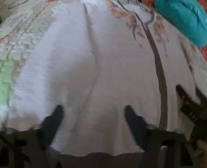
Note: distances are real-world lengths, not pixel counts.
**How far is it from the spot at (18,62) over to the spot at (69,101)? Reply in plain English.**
I get 13.0 centimeters.

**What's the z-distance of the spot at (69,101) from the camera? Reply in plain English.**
It's about 13.0 centimeters away.

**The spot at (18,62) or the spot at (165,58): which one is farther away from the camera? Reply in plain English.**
The spot at (165,58) is the farther one.

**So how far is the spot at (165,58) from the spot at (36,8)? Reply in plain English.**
They're about 42.4 centimeters apart.

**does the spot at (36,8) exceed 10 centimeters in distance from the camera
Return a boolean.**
True

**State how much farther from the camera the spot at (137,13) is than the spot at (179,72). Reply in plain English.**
7.7 centimeters behind.

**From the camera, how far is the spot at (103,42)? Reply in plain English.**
19.0 centimeters from the camera.

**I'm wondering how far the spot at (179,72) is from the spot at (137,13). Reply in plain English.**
The distance is about 24.8 centimeters.

